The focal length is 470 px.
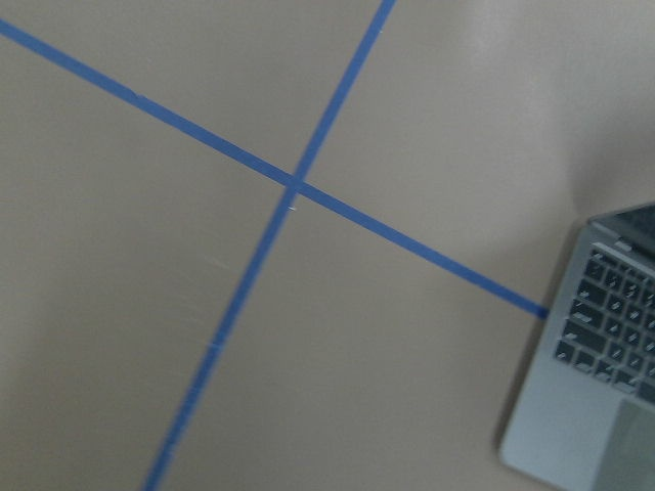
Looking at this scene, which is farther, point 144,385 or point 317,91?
point 317,91

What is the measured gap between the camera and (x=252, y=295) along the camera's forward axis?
36.2 centimetres

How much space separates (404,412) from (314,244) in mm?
150

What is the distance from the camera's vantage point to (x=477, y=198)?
0.397m

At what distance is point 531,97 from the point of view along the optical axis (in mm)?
412

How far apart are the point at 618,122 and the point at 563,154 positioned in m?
0.065

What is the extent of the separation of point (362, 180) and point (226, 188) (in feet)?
0.353

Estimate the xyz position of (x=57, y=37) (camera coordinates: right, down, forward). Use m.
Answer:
(-0.202, -0.157, 0.354)

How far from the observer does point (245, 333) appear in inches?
14.12

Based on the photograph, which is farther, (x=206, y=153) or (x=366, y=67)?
(x=366, y=67)

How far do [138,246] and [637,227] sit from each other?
0.389 meters

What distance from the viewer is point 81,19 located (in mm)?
357

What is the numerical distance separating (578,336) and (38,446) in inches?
16.51

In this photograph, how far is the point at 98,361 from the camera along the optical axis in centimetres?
34.1

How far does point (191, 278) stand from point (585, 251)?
32.3 centimetres

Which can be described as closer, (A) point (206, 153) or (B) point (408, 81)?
(A) point (206, 153)

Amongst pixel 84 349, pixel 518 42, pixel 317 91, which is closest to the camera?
pixel 84 349

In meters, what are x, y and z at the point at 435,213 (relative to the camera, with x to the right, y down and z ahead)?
(0.089, -0.028, 0.391)

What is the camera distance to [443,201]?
39.2cm

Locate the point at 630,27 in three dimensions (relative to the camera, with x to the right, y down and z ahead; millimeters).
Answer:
(279, -203, 434)

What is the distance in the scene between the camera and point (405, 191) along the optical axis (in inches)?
15.27

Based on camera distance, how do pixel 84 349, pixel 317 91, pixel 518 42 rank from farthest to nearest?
pixel 518 42 > pixel 317 91 > pixel 84 349

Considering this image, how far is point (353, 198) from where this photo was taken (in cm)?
38.0
